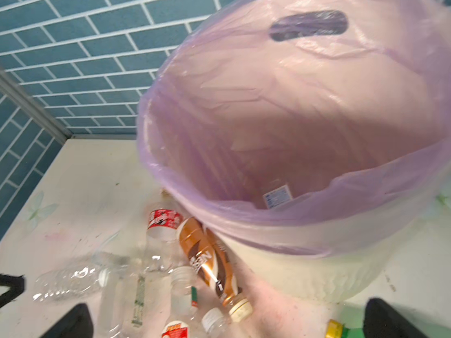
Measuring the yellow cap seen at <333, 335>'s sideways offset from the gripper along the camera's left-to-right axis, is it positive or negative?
positive
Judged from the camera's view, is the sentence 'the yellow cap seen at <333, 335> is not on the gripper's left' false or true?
true
